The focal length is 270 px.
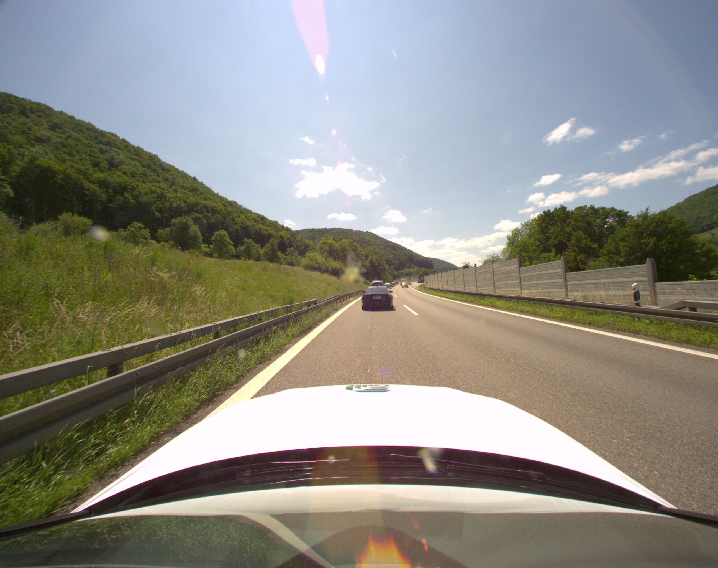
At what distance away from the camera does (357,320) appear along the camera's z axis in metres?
11.3

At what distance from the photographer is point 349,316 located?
12804mm

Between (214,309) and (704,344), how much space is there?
40.6 feet

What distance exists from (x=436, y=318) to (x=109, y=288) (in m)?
10.8

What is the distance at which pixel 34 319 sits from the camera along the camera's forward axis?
486 centimetres

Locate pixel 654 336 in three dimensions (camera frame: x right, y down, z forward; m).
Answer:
(7.34, 1.36, 6.79)

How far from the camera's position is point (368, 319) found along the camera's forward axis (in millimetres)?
11594

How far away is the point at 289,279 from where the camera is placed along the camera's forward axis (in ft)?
88.8

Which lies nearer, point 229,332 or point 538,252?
point 229,332

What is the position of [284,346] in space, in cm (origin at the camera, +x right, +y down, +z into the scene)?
(-196, 156, 667)

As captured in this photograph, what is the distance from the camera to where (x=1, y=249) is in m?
6.48

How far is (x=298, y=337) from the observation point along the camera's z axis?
790 centimetres

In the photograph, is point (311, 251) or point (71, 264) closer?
point (71, 264)

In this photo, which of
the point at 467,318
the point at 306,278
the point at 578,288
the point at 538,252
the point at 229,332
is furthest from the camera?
the point at 538,252

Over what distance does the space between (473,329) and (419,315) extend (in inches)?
165

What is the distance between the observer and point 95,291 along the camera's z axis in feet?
20.9

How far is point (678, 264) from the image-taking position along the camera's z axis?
29465 millimetres

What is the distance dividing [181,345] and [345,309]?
12.0 meters

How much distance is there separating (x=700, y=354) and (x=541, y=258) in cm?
5144

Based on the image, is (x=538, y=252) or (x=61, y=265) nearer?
(x=61, y=265)

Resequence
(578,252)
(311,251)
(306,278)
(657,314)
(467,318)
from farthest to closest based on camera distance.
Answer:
(311,251) > (578,252) > (306,278) > (467,318) > (657,314)

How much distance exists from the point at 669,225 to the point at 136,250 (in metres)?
48.9

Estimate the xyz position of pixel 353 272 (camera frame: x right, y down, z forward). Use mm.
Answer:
(-2944, -2871, 76825)
